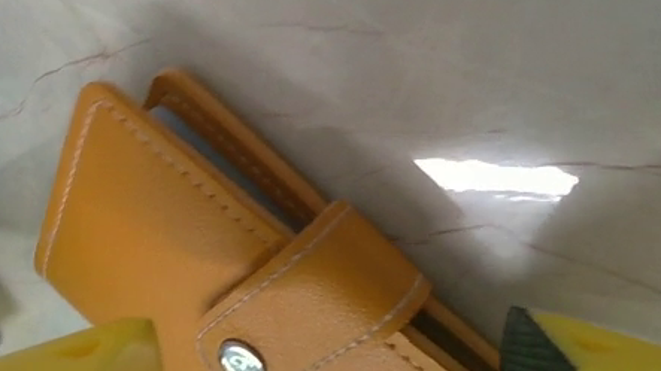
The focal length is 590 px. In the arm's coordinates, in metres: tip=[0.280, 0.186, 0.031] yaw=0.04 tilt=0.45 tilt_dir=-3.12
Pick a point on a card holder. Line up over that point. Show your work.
Card holder: at (312, 347)
Going straight down, the gripper lands at: (343, 330)
Gap right in the picture ≈ -0.005 m
Gap up in the picture ≈ -0.007 m
Picture right, in the arm's axes = (cos(yaw), sin(yaw)) = (cos(0.04), sin(0.04)) = (0.999, 0.040)
Picture up, in the arm's axes = (-sin(yaw), cos(yaw)) = (-0.040, 0.999)
Move = gap right × picture right + gap up × picture up = -0.005 × (0.999, 0.040) + (-0.007) × (-0.040, 0.999) = (-0.005, -0.007) m
New position = tip + move = (0.280, 0.186) + (-0.005, -0.007) = (0.275, 0.179) m
Distance to move = √((-0.005)² + (-0.007)²) = 0.009 m
Lined up before the move (within 0.02 m)? 0.009 < 0.02, so yes
